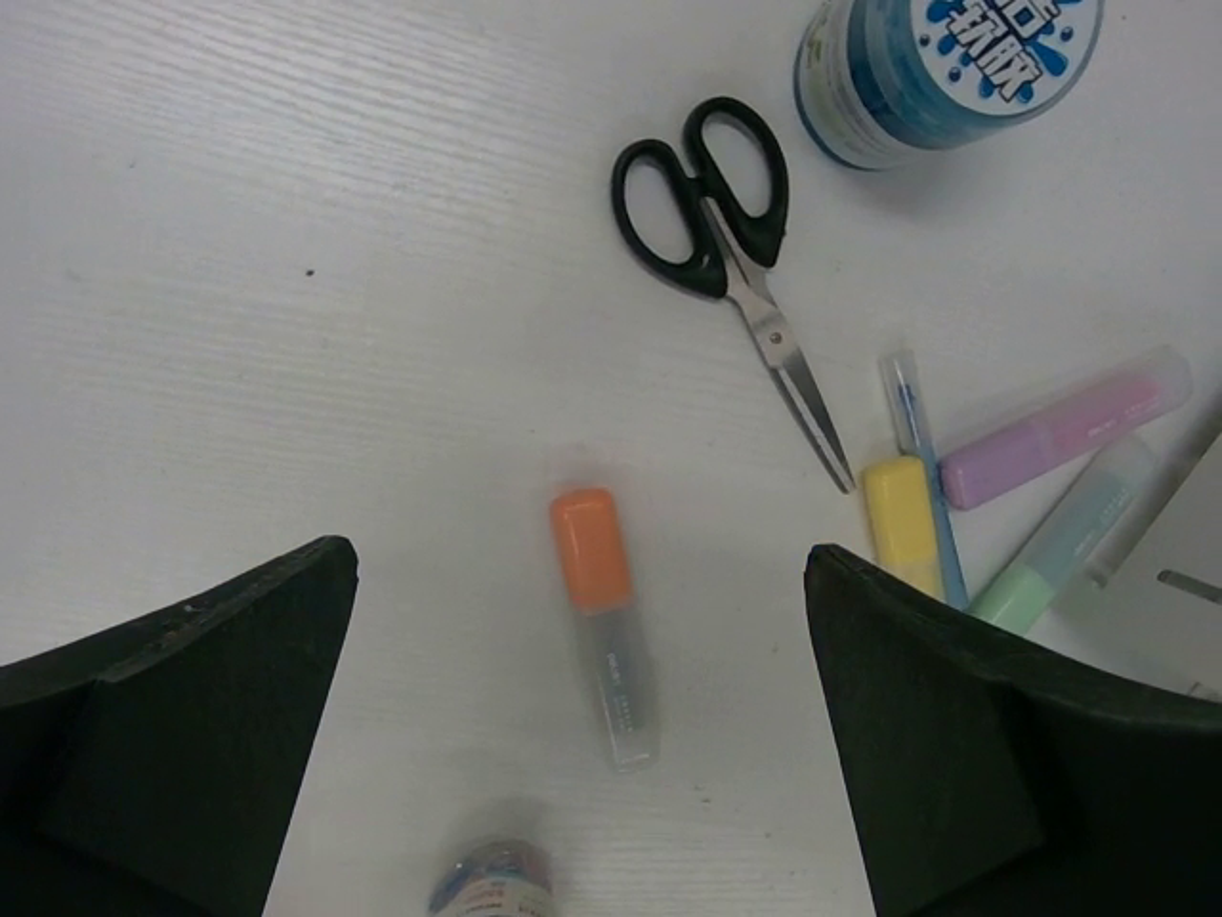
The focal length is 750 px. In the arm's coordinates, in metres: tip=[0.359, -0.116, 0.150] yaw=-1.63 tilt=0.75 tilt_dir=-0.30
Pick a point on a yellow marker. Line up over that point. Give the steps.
Yellow marker: at (898, 488)
Spot straight below the gripper: (511, 460)
Gap right in the picture ~ 0.147 m
Gap up in the picture ~ -0.011 m
Picture right, in the arm's axes = (cos(yaw), sin(yaw)) = (cos(-1.63), sin(-1.63)) = (-0.059, -0.998)
Picture up, in the arm's axes = (-sin(yaw), cos(yaw)) = (0.998, -0.059)
Move = gap right * picture right + gap up * picture up = 0.147 * (-0.059, -0.998) + (-0.011) * (0.998, -0.059) = (-0.020, -0.146) m
Goal = tip + move = (0.359, -0.116) + (-0.020, -0.146) = (0.339, -0.262) m
Length of the move = sqrt((-0.020)**2 + (-0.146)**2) = 0.147 m
Lined up before moving (within 0.02 m)? 0.147 >= 0.02, so no
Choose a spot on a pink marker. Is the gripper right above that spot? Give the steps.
Pink marker: at (1152, 386)
Spot straight below the gripper: (511, 460)
Gap right in the picture ~ 0.264 m
Gap up in the picture ~ 0.028 m
Picture right, in the arm's axes = (cos(yaw), sin(yaw)) = (cos(-1.63), sin(-1.63)) = (-0.059, -0.998)
Picture up, in the arm's axes = (-sin(yaw), cos(yaw)) = (0.998, -0.059)
Move = gap right * picture right + gap up * picture up = 0.264 * (-0.059, -0.998) + 0.028 * (0.998, -0.059) = (0.012, -0.265) m
Goal = tip + move = (0.359, -0.116) + (0.012, -0.265) = (0.371, -0.381) m
Length of the move = sqrt(0.012**2 + (-0.265)**2) = 0.265 m
Lined up (within 0.02 m)? 0.265 >= 0.02, so no
